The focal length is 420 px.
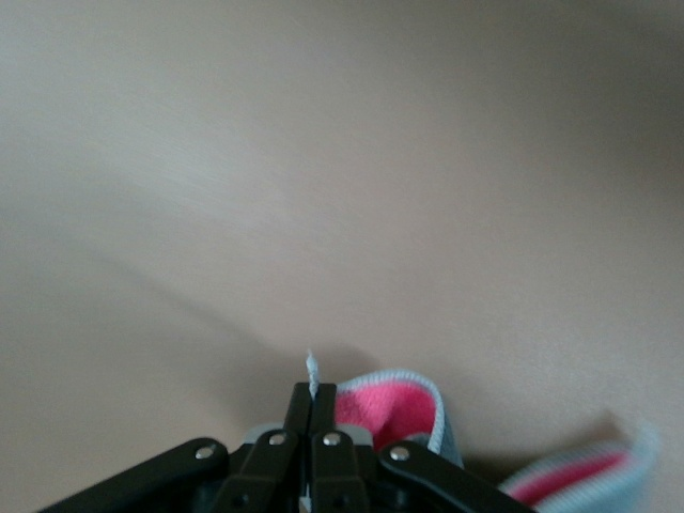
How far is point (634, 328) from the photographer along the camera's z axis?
0.716 feet

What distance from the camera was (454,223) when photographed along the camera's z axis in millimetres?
222

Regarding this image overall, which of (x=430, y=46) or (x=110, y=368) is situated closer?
(x=110, y=368)

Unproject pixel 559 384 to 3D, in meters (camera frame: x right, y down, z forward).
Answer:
(0.112, 0.066, 0.215)

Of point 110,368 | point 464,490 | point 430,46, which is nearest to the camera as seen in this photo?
point 464,490

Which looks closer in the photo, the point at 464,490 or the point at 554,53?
the point at 464,490

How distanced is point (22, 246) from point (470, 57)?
0.866 feet

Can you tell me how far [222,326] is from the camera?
214 millimetres

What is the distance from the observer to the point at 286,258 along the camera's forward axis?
0.22 metres

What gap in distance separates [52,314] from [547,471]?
0.26m

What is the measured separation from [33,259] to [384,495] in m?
0.21

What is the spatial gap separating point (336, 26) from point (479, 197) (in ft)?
0.41

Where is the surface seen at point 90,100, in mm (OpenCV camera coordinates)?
(-140, -86, 225)

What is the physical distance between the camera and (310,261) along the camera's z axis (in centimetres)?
21.9

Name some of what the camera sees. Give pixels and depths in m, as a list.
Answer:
- towel [398,413]: 0.194 m

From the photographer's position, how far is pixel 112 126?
0.22m

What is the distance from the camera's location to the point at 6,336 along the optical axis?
21.1cm

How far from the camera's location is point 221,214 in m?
0.22
